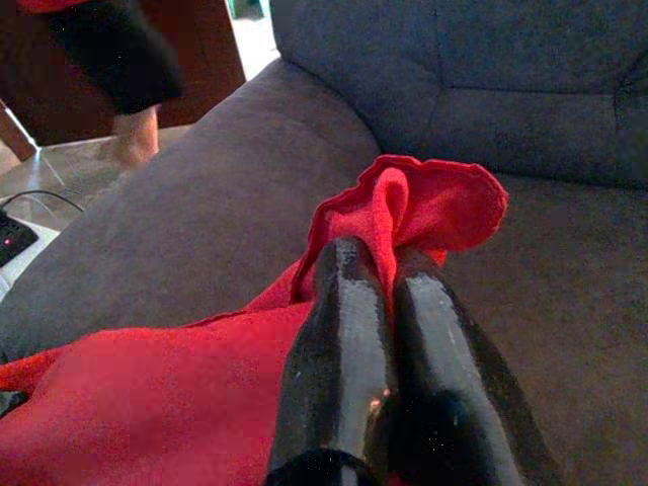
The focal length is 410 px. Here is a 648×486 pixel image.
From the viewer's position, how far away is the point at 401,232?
99 mm

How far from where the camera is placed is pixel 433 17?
0.56 m

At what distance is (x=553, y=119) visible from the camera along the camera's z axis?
21.87 inches

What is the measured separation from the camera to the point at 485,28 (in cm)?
54.1

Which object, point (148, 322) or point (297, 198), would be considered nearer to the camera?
point (148, 322)

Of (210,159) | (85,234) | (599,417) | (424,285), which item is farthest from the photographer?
(210,159)

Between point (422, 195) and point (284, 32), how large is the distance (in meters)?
0.66

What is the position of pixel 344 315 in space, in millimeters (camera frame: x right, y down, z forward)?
(3, 12, 61)

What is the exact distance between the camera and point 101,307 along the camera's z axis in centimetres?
37.1

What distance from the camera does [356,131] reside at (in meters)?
0.64

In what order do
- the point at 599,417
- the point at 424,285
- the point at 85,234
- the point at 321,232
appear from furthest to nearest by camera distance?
the point at 85,234
the point at 599,417
the point at 321,232
the point at 424,285

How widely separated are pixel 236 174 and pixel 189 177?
0.177 feet

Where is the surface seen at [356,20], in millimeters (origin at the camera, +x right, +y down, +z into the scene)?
(47, -317, 596)

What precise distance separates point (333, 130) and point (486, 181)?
1.770 feet

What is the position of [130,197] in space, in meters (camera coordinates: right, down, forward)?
(-0.220, -0.044, 0.460)

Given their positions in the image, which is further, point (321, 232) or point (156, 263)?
point (156, 263)

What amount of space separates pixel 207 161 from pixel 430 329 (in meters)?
0.48

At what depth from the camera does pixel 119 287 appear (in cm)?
38.1

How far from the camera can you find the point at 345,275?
0.227 feet

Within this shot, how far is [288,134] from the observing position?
56.9 cm

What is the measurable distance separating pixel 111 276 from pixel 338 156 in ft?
1.12

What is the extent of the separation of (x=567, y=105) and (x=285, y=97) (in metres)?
0.40

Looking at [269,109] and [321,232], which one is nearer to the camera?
[321,232]
